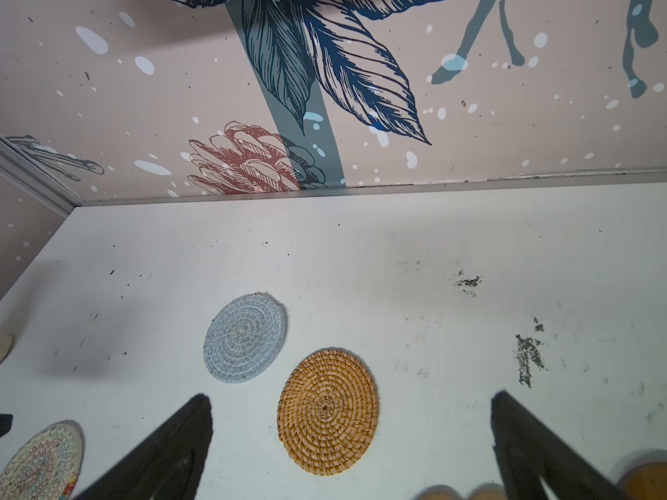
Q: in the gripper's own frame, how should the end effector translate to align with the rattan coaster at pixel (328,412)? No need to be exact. Left: 24 mm, down: 185 mm
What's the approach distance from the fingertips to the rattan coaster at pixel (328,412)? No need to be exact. 126 mm
